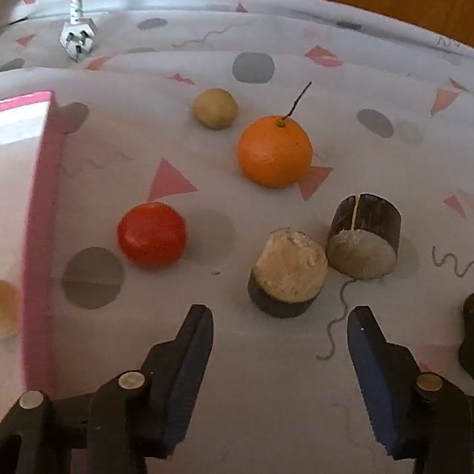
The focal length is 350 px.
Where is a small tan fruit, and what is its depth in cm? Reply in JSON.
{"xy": [215, 108], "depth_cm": 19.9}
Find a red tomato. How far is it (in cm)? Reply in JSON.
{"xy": [152, 234], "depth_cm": 13.8}
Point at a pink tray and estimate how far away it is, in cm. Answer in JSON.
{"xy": [40, 189], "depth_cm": 13.2}
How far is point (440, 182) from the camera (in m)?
0.228
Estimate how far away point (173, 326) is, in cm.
13.6
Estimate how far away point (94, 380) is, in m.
0.114
